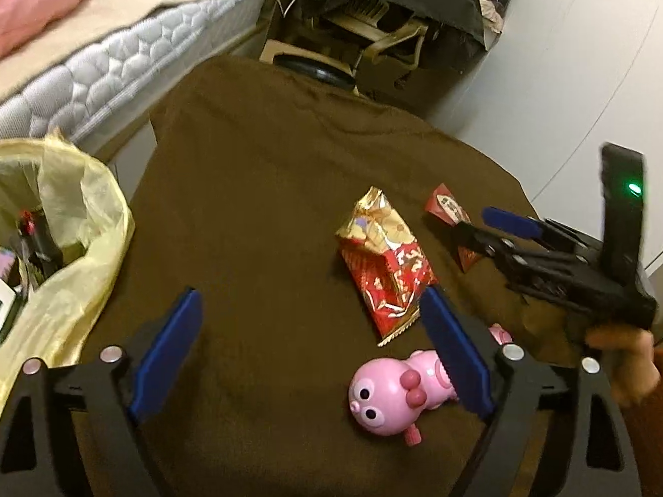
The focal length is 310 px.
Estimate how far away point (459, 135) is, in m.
1.225
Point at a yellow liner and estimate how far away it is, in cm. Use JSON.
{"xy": [61, 242], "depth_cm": 15.2}
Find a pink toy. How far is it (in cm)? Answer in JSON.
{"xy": [394, 388], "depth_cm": 10.9}
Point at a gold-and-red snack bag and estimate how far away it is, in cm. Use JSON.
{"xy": [383, 264], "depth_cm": 16.6}
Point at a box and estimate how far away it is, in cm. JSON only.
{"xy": [449, 206], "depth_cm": 24.2}
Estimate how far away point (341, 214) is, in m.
0.216
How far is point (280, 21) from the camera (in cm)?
119.3
